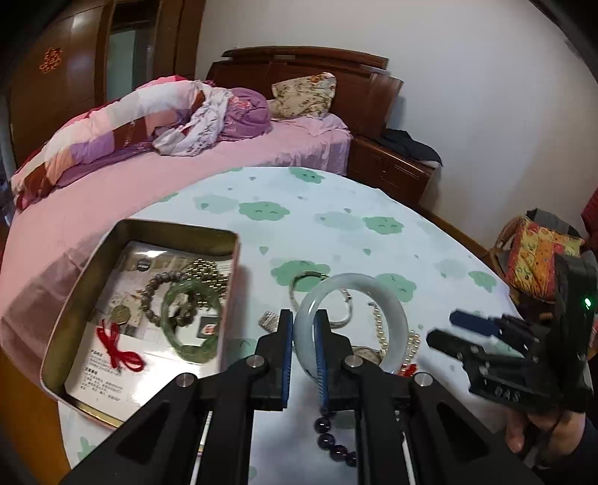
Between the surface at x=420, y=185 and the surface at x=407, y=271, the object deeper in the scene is the surface at x=420, y=185.
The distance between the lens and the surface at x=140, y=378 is 5.3 in.
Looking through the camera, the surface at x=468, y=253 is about 12.7 in away.
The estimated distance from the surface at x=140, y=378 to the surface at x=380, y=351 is 8.6 in.
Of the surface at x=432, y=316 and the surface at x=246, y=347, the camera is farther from the surface at x=432, y=316.
